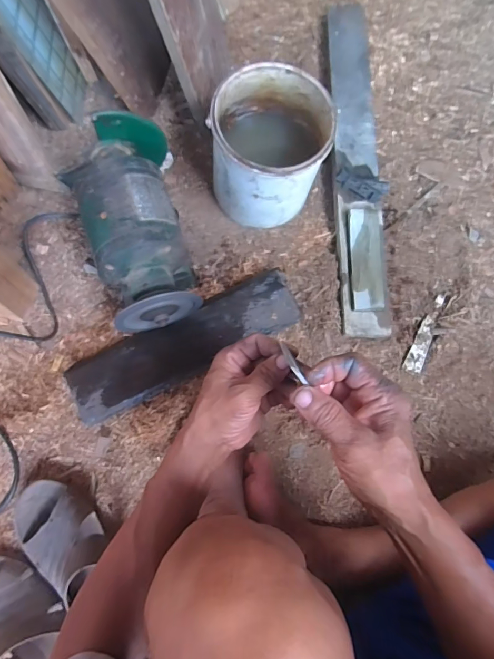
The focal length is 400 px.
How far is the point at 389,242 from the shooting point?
28.83 inches

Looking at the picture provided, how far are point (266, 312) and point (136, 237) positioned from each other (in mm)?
241

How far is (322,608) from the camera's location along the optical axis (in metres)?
0.227

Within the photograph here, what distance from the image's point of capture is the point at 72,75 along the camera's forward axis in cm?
75.2

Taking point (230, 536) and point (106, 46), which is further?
point (106, 46)

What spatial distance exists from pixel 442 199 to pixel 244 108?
0.399 meters

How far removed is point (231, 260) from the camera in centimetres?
71.0

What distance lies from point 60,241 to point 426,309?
64.5 centimetres

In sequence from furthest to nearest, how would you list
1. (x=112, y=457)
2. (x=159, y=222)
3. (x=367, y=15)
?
(x=367, y=15), (x=112, y=457), (x=159, y=222)

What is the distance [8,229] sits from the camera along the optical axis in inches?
28.48

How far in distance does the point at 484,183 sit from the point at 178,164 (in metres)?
0.581

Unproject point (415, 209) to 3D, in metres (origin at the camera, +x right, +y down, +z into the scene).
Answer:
(0.310, -0.221, 0.742)

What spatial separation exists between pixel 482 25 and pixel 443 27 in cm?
8.9

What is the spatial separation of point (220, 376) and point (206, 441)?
0.212 ft

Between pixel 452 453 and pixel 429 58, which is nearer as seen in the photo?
pixel 452 453

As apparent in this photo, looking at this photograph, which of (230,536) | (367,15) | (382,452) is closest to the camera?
(230,536)

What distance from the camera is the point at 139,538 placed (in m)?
0.375

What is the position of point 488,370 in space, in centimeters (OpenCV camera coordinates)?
(40.6, 6.9, 67.7)

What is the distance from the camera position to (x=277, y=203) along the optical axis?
646mm

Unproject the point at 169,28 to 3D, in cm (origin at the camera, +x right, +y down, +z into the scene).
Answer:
(-11.0, -42.5, 56.9)

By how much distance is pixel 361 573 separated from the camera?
1.797ft

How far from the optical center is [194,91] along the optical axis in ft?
2.203

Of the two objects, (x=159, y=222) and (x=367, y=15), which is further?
(x=367, y=15)
